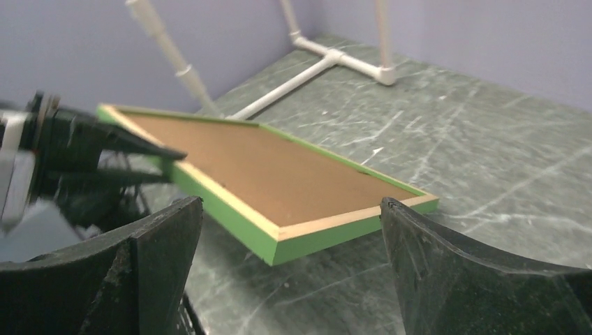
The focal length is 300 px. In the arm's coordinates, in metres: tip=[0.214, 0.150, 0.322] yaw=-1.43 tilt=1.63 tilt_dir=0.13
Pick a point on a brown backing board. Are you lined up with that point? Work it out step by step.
Brown backing board: at (294, 184)
Spot straight below the gripper: below the picture
Gap right in the picture ≈ -0.039 m
Gap up in the picture ≈ 0.135 m
Picture right, in the arm's axes = (cos(yaw), sin(yaw)) = (cos(-1.43), sin(-1.43)) = (0.140, -0.990)
Picture up, in the arm's axes = (-sin(yaw), cos(yaw)) = (0.990, 0.140)
Move = gap right × picture right + gap up × picture up = -0.039 × (0.140, -0.990) + 0.135 × (0.990, 0.140) = (0.128, 0.058) m
Goal = tip + move = (0.214, 0.150) + (0.128, 0.058) = (0.342, 0.208) m
Distance to move = √(0.128² + 0.058²) = 0.141 m
Lined up (within 0.02 m)? 0.141 ≥ 0.02, so no
